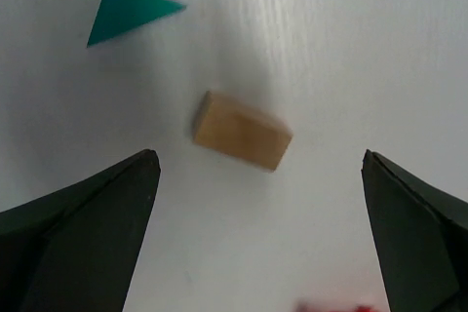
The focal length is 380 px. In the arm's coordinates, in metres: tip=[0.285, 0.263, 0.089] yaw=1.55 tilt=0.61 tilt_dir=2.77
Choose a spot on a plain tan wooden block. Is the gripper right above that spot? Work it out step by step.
Plain tan wooden block: at (233, 129)
Where the gripper would land: (240, 115)
Offset right in the image ~ -0.004 m
Offset up in the image ~ -0.007 m
Image right, in the arm's axes = (cos(yaw), sin(yaw)) = (cos(1.55), sin(1.55)) = (0.021, 1.000)
Image up, in the arm's axes = (-sin(yaw), cos(yaw)) = (-1.000, 0.021)
Move = offset right * image right + offset up * image up = -0.004 * (0.021, 1.000) + (-0.007) * (-1.000, 0.021) = (0.007, -0.004) m
New position = tip + move = (0.285, 0.263) + (0.007, -0.004) = (0.292, 0.259) m
Length of the move = sqrt(0.007**2 + (-0.004)**2) = 0.008 m
Lined up (within 0.02 m)? 0.008 < 0.02, so yes
